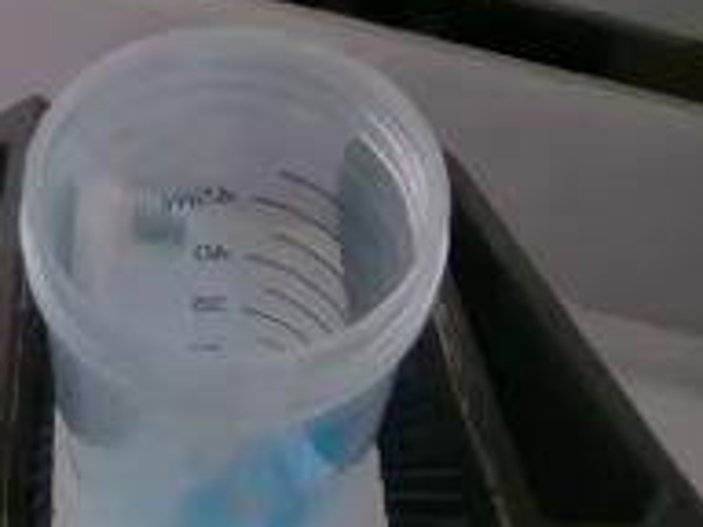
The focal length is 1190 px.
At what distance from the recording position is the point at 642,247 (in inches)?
44.90

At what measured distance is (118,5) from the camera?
0.99 m

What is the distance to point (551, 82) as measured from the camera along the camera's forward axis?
3.532 ft

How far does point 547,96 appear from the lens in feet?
3.53
